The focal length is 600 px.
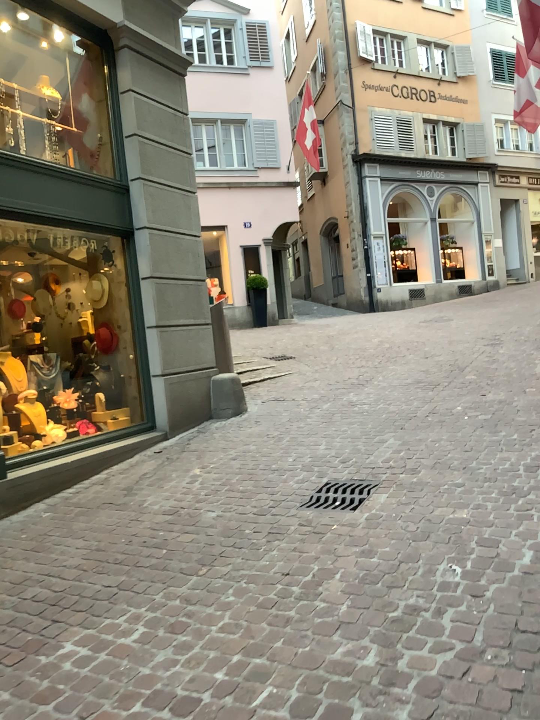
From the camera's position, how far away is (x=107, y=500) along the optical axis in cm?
415

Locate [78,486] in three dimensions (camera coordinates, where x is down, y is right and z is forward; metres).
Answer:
(1.02, -1.44, 4.57)

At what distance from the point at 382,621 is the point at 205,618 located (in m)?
0.72

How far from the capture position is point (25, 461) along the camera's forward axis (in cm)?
478

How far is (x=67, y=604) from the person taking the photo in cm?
274

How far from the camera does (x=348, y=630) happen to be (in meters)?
2.20

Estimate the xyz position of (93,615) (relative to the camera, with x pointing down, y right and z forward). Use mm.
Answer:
(1145, -764, 2611)

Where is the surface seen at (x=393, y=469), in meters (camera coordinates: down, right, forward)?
(0.78, 0.83, 3.97)

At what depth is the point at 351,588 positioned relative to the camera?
2.51m

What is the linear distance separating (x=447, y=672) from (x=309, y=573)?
0.87 metres

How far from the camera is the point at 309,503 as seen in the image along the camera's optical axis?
11.8ft

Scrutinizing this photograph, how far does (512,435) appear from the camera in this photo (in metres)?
4.26

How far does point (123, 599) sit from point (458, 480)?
78.8 inches

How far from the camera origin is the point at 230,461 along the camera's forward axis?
4.73 m

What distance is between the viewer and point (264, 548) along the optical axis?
9.97 ft

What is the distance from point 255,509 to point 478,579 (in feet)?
4.97
